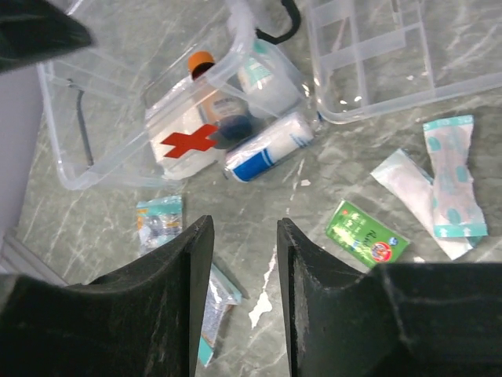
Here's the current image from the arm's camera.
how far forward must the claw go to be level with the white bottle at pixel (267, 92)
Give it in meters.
Approx. 0.133 m.
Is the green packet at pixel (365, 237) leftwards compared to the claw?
nope
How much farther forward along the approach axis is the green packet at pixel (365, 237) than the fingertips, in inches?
I'd say 1.5 in.
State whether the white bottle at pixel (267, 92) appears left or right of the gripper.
Right, that's it.
